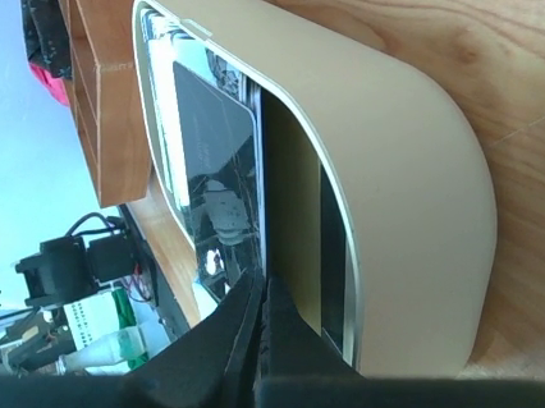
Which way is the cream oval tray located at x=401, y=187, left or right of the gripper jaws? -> right
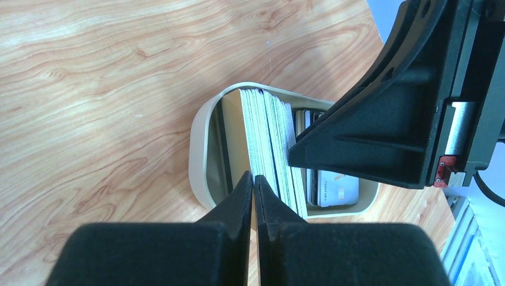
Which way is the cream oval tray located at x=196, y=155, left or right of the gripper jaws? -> left
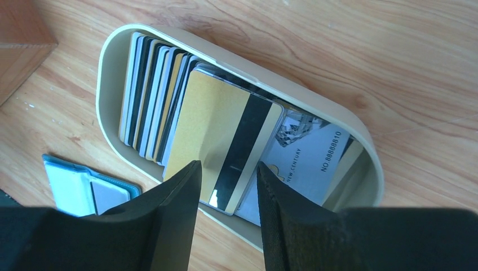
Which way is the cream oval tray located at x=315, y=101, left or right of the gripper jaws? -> right
